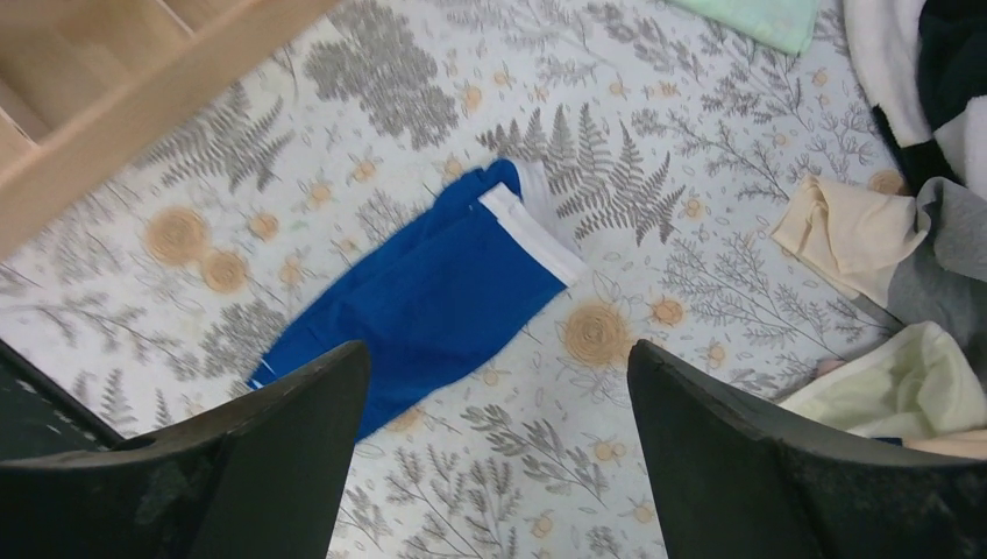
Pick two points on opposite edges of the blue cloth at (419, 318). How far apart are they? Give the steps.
Physical size ≈ 10.0 cm
Edges: (367, 256), (466, 374)
Size in pixels = √((466 − 367)² + (374 − 256)²) = 154 px
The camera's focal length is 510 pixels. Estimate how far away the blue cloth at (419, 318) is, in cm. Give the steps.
Depth = focal length × physical size / size in pixels = 510 × 10.0 / 154 = 33.1 cm
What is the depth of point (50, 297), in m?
0.320
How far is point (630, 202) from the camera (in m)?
0.367
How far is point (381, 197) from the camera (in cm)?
35.1
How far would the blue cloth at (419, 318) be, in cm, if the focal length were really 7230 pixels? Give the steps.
Depth = focal length × physical size / size in pixels = 7230 × 10.0 / 154 = 469.5 cm
